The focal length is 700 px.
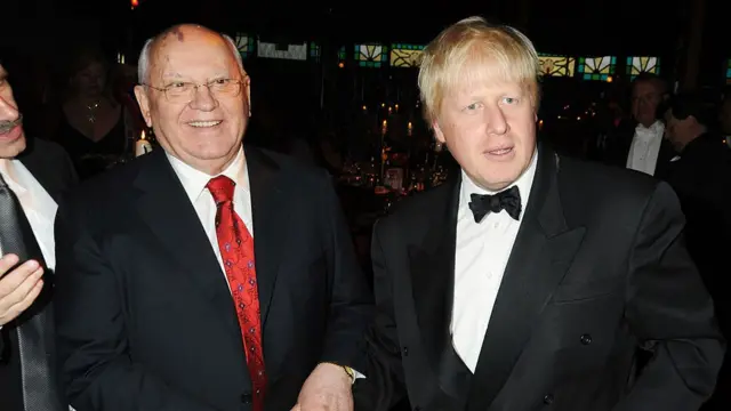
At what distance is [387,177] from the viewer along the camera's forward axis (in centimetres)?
510

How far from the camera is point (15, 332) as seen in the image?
1.92 metres

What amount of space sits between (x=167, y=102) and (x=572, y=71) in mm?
16315

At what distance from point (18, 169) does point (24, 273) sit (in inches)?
23.3

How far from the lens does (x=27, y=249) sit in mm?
1901

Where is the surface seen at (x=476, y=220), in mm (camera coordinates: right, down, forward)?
(284, 39, 1791)

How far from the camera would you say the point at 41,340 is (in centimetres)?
192

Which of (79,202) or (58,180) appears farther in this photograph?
(58,180)

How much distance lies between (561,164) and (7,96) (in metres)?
1.54

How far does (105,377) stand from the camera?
1.72 metres

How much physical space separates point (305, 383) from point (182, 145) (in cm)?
71

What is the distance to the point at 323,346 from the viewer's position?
2014 mm

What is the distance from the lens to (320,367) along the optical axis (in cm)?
191

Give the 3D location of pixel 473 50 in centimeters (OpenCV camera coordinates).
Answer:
(26, -37, 168)

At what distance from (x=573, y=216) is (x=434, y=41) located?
1.84 ft

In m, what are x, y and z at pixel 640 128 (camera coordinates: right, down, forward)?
(2.31, -0.65, 5.91)

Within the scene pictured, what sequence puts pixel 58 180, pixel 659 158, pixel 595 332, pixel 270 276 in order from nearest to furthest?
pixel 595 332 < pixel 270 276 < pixel 58 180 < pixel 659 158

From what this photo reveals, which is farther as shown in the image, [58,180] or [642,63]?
[642,63]

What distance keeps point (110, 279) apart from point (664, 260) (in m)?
1.32

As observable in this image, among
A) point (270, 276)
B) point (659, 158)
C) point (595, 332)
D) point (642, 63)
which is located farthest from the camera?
point (642, 63)

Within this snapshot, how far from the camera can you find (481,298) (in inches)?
69.2

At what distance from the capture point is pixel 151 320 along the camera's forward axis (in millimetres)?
1768

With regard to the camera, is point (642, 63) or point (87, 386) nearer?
point (87, 386)
